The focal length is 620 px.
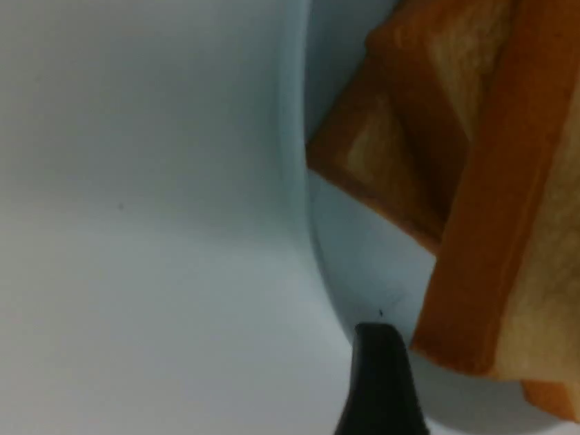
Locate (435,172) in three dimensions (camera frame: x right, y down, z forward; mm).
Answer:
(32, -10, 136)

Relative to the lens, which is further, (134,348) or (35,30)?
(134,348)

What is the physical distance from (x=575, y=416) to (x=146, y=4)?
0.463 ft

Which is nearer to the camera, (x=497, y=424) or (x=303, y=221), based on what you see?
(x=303, y=221)

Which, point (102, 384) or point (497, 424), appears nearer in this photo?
point (102, 384)

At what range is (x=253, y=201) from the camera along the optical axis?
139mm

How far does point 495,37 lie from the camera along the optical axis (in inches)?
4.68

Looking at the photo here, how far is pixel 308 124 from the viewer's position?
134 millimetres

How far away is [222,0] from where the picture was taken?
5.00 inches

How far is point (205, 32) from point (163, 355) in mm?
68

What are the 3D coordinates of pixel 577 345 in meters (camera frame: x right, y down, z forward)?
(0.056, 0.025, 0.123)

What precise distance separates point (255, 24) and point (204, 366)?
7.6 centimetres

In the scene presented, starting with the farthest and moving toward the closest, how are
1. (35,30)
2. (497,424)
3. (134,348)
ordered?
(497,424), (134,348), (35,30)

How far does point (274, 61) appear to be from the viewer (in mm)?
136

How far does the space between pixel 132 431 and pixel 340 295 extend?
5.5 cm

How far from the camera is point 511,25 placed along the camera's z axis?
0.393 ft

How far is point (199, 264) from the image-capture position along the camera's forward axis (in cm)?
13.4

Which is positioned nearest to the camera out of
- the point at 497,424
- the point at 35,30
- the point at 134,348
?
the point at 35,30

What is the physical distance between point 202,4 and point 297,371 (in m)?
0.09

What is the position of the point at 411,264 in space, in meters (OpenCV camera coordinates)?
(0.032, 0.012, 0.163)

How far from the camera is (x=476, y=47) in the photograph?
117mm

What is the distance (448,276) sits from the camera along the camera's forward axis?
116 millimetres

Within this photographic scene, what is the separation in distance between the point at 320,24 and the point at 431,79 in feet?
0.09
